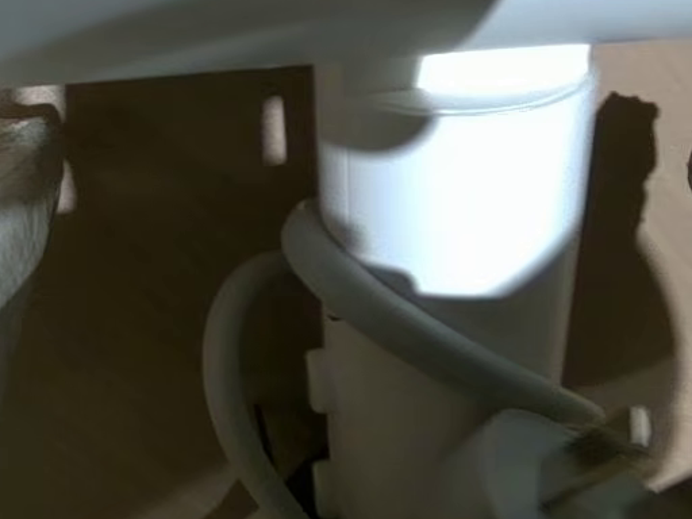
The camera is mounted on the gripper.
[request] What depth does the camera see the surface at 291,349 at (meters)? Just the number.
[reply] 0.150
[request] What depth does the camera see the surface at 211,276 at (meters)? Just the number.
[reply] 0.143
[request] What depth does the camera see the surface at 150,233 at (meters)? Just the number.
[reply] 0.137
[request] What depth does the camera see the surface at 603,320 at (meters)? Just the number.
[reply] 0.168
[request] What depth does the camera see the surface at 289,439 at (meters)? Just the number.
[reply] 0.156
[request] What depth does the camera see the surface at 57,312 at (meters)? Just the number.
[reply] 0.139
